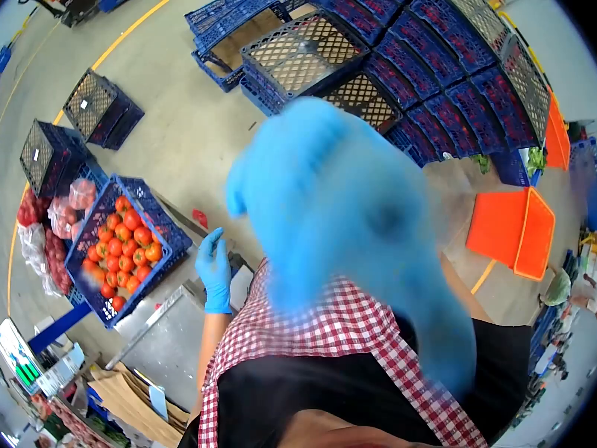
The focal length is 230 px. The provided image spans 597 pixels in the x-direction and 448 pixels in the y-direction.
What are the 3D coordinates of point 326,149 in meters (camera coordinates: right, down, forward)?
(0.137, -0.356, 1.068)

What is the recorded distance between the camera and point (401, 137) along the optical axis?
120.6 centimetres

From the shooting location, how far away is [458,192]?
1.38 meters

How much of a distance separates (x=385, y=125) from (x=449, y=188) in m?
0.78

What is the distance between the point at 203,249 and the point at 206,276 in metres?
0.05

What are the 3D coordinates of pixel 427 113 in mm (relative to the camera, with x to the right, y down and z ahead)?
(651, -536, 909)

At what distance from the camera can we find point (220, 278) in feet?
1.27

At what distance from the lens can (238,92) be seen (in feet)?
3.96

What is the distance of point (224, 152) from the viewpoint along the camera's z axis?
132.5 cm

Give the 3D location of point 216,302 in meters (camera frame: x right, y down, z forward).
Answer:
(-0.147, 0.145, 0.382)

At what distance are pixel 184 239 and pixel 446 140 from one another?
127.7 cm

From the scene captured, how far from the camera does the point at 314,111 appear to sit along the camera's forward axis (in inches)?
39.89

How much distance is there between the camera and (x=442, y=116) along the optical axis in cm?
83.0

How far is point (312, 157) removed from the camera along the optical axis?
3.624 ft

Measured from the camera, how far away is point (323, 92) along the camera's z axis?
3.161 ft
